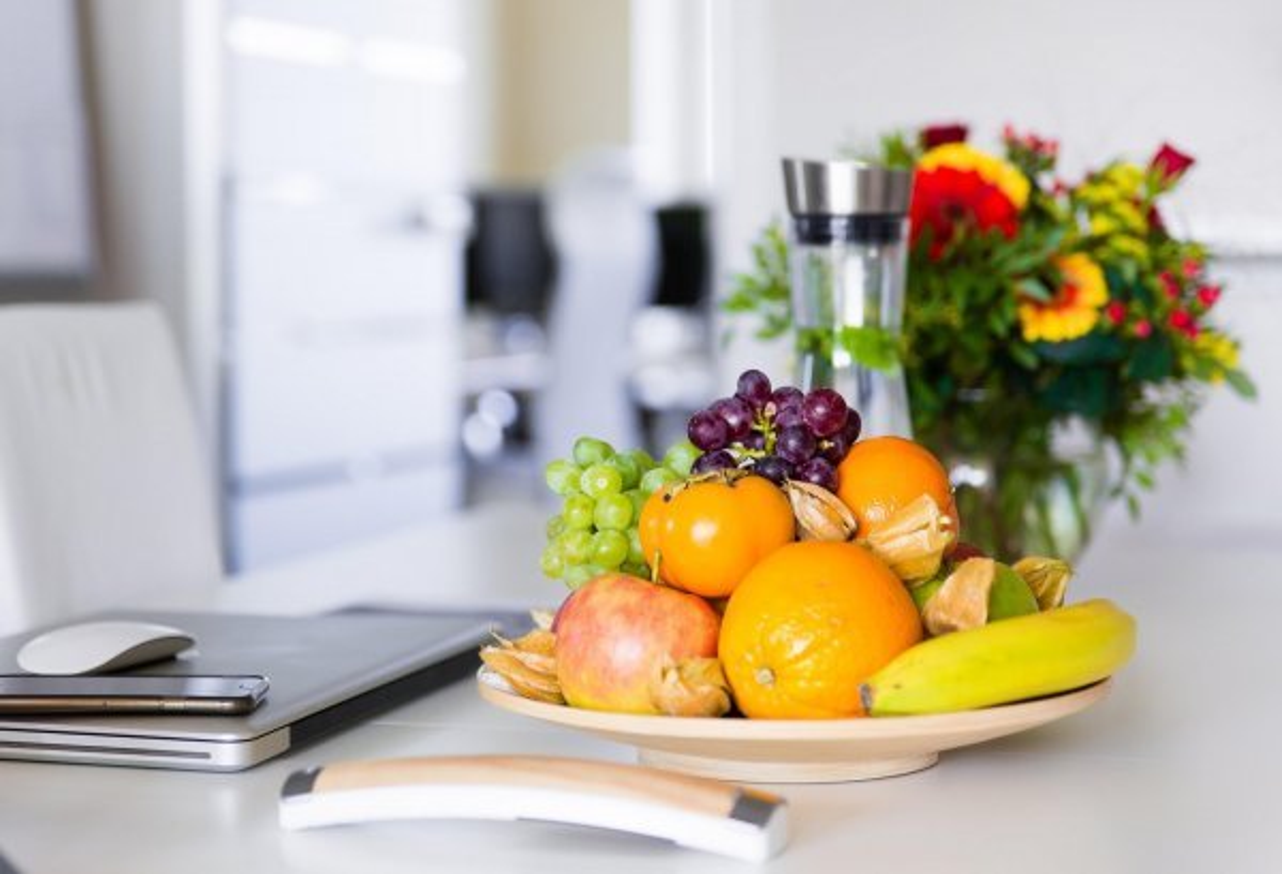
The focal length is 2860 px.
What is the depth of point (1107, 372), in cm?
178.0
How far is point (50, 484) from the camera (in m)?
1.952
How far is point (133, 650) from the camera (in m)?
1.370
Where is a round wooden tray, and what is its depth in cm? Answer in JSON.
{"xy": [800, 738], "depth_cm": 120.5}
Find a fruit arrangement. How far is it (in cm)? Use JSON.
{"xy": [789, 582], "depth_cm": 120.7}
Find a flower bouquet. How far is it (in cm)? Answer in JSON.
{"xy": [1041, 328], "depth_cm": 172.4}
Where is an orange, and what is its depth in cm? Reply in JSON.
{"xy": [813, 631], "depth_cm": 119.9}
